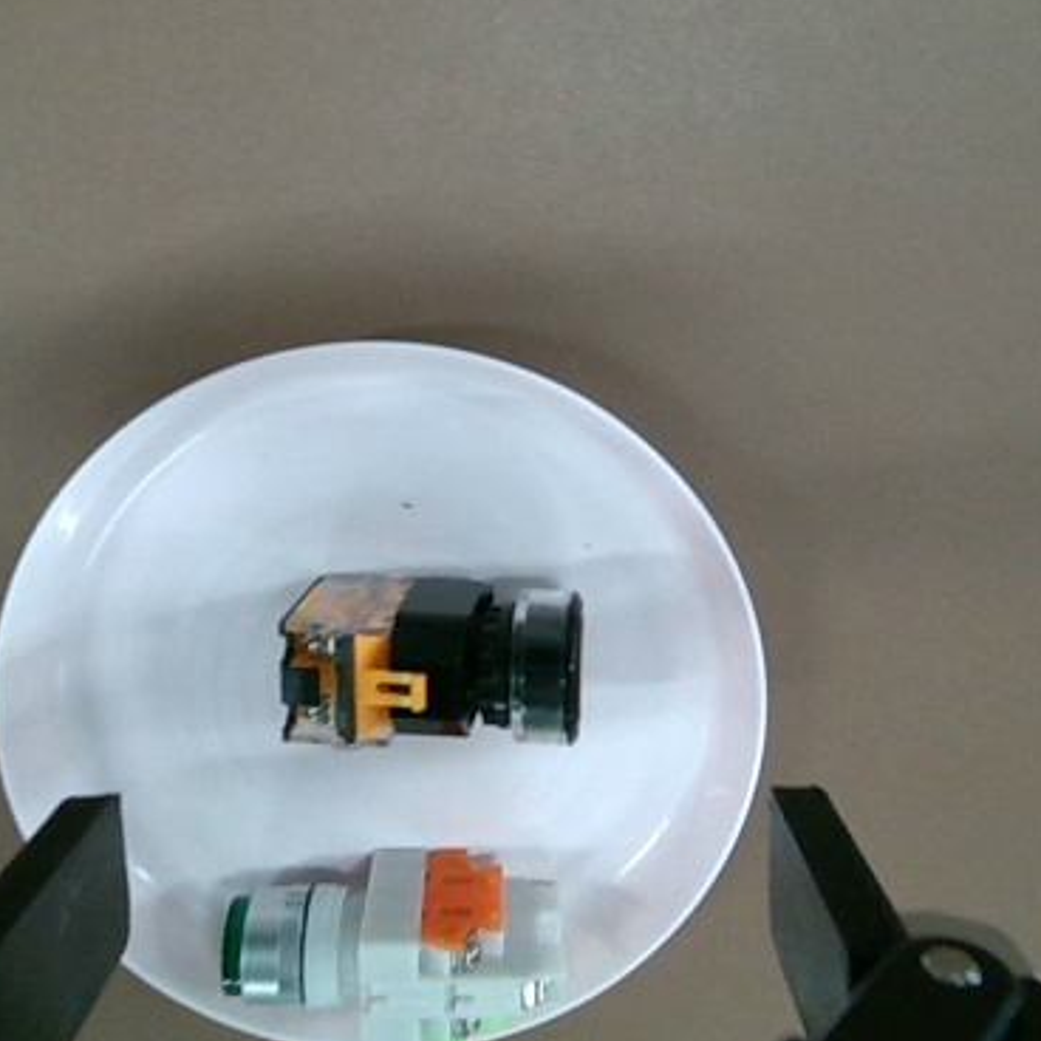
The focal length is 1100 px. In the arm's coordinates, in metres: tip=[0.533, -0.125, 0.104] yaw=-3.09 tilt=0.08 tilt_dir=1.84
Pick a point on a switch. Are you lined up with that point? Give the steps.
Switch: at (428, 663)
Going straight down, the gripper lands at: (459, 606)
Gap right in the picture ≈ -0.007 m
Gap up in the picture ≈ -0.010 m
Picture right, in the arm's axes = (cos(yaw), sin(yaw)) = (cos(-3.09), sin(-3.09)) = (-0.999, -0.052)
Picture up, in the arm's axes = (-sin(yaw), cos(yaw)) = (0.052, -0.999)
Move = gap right * picture right + gap up * picture up = -0.007 * (-0.999, -0.052) + (-0.010) * (0.052, -0.999) = (0.006, 0.010) m
New position = tip + move = (0.533, -0.125) + (0.006, 0.010) = (0.539, -0.115) m
Length of the move = sqrt(0.006^2 + 0.010^2) = 0.012 m
Lined up (within 0.02 m)? 0.012 < 0.02, so yes
